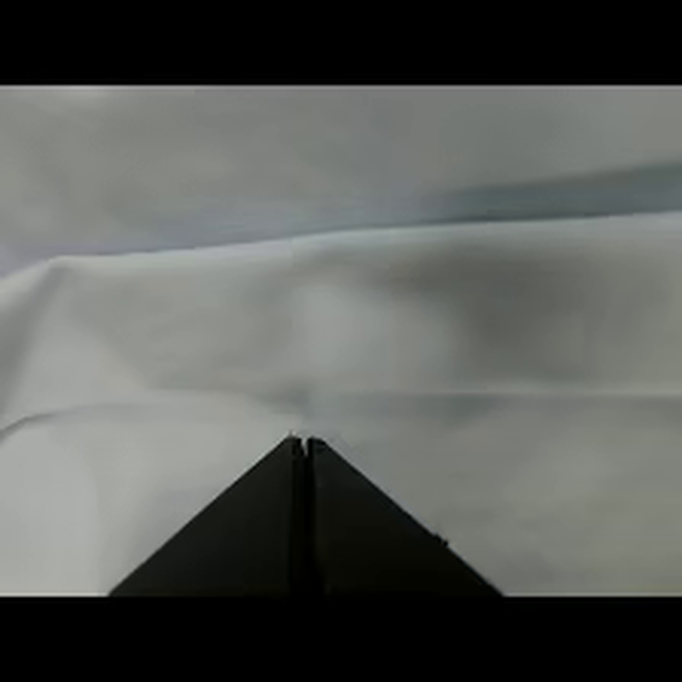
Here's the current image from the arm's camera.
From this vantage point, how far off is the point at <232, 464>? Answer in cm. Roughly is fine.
25cm.
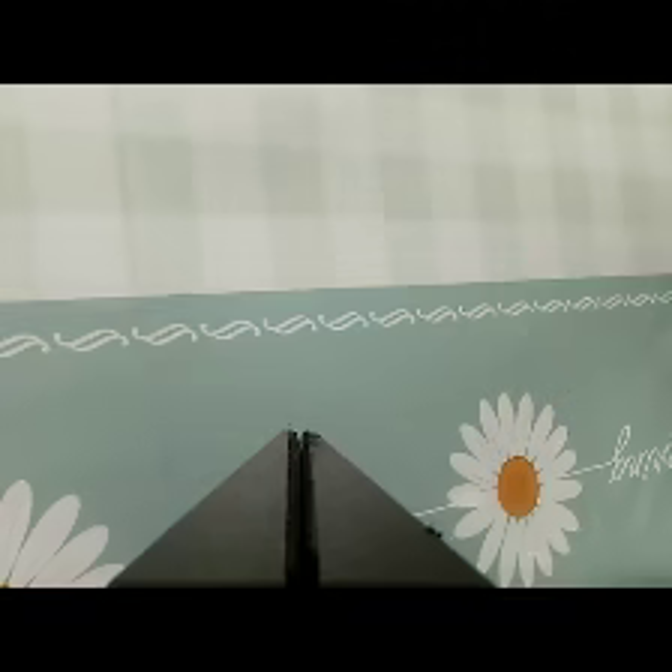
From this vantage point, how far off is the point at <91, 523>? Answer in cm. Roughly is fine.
31cm.
